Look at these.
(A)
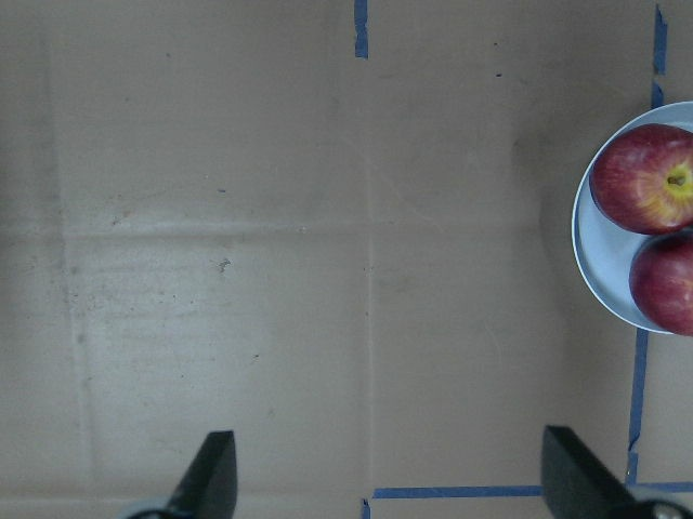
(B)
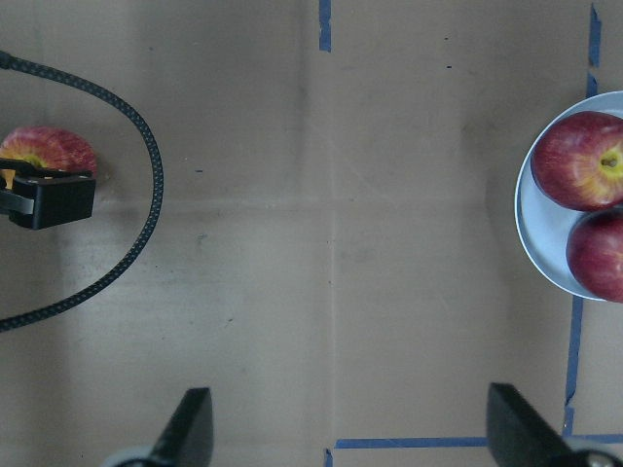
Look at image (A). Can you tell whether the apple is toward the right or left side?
right
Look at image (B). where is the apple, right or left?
right
